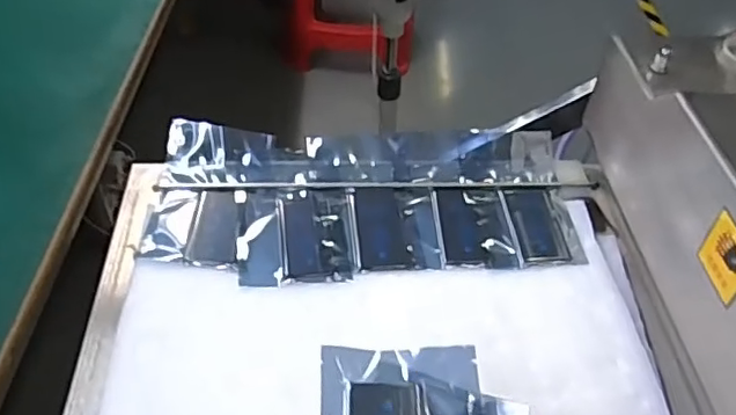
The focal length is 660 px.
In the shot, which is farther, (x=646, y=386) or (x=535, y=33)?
(x=535, y=33)

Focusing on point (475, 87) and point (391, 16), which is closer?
point (391, 16)

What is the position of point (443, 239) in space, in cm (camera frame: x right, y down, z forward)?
(6.7, 2.8, 58.9)

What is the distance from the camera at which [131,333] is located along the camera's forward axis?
1.617ft

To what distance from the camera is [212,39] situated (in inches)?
77.72

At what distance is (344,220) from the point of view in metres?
0.594

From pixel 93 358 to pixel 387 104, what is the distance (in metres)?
0.911

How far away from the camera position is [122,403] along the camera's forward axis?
0.456 m

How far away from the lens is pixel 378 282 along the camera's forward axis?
55.6 centimetres

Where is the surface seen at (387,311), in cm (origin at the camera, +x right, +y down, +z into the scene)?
(1.5, 8.4, 53.7)

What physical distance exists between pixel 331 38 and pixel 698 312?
5.138 ft

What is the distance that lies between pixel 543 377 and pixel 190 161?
0.358m

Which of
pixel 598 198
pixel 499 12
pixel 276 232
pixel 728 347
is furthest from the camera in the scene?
pixel 499 12

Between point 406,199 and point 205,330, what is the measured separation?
21.8 cm

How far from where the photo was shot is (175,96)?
6.625 feet

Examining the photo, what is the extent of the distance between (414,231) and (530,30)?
6.539 feet

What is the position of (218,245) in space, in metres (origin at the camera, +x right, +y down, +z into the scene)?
(-0.127, 0.032, 0.564)

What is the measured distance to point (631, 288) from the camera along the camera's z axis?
58.0cm

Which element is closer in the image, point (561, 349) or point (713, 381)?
point (713, 381)

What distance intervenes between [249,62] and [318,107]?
0.344 metres

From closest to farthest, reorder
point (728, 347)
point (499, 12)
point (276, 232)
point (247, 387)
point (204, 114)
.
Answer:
point (728, 347) → point (247, 387) → point (276, 232) → point (204, 114) → point (499, 12)

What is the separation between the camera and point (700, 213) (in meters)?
0.470

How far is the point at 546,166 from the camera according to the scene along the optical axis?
0.646m
